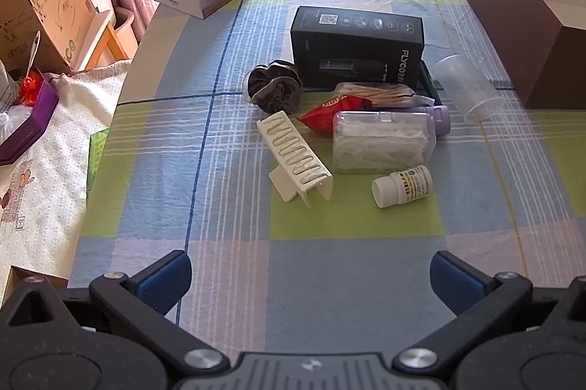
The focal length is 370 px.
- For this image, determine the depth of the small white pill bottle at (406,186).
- 29.2 cm.
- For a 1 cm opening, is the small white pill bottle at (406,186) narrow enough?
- No.
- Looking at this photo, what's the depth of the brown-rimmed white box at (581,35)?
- 26.8 cm.
